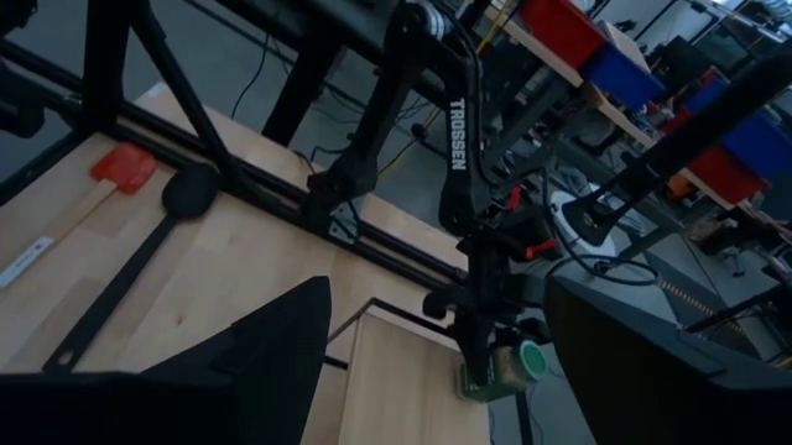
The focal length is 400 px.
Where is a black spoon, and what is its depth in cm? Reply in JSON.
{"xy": [191, 189], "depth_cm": 61.5}
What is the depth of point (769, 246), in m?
3.85
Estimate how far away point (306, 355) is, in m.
0.09
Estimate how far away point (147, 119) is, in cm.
66.3
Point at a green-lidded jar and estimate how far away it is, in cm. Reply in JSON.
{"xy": [517, 364], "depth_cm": 43.2}
